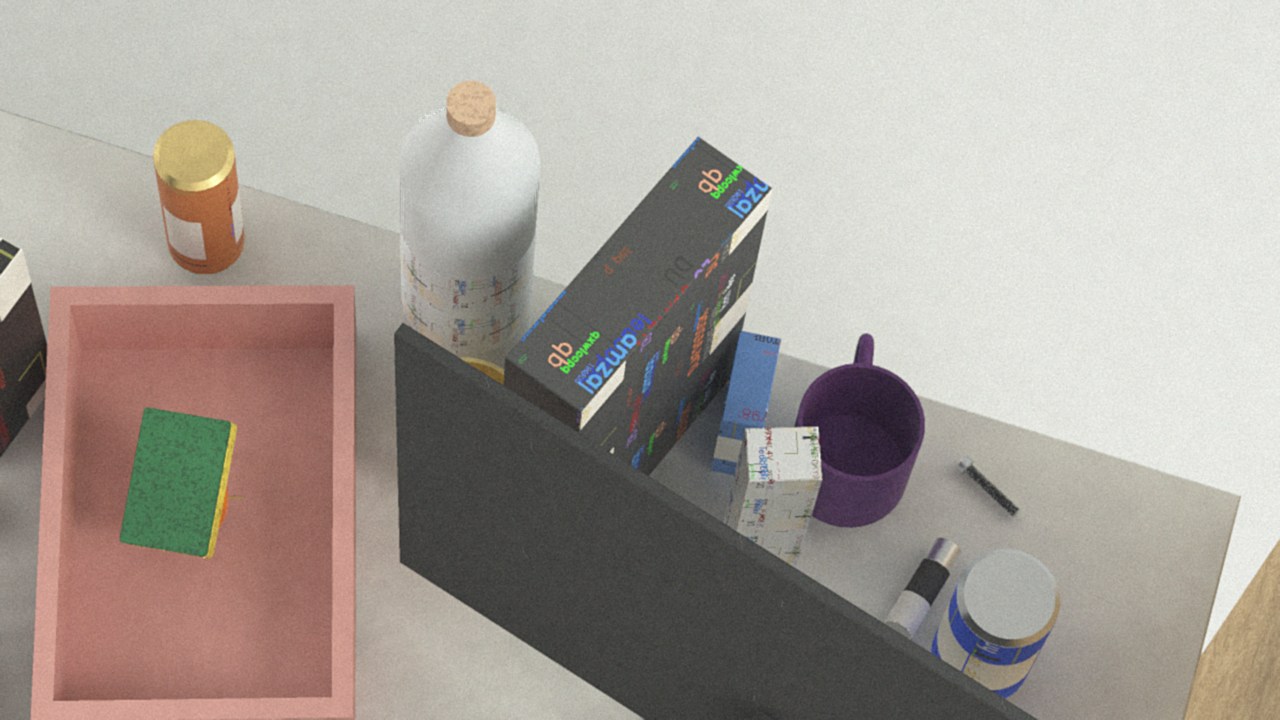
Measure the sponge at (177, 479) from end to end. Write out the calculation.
Physical size ~ 8.8 cm
Endpoints: (165, 550), (190, 414)
Size in the image = sqrt((190 - 165)**2 + (550 - 414)**2) = 138 px
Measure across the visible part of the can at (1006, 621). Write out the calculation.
Physical size ~ 6.4 cm
Endpoints: (953, 593), (1044, 641)
Size in the image = sqrt((1044 - 953)**2 + (641 - 593)**2) = 103 px
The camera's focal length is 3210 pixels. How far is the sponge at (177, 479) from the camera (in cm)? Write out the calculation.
Distance = focal length * physical size / size in the image = 3210 * 8.8 / 138 = 204.7 cm
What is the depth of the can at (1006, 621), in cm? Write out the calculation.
Distance = focal length * physical size / size in the image = 3210 * 6.4 / 103 = 199.5 cm
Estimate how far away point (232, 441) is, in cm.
206.9
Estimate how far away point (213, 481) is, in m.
2.050
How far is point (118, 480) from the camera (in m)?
2.142
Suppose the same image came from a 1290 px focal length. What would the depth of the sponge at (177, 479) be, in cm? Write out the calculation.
Distance = focal length * physical size / size in the image = 1290 * 8.8 / 138 = 82.3 cm
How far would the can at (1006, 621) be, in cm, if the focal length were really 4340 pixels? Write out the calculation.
Distance = focal length * physical size / size in the image = 4340 * 6.4 / 103 = 269.7 cm
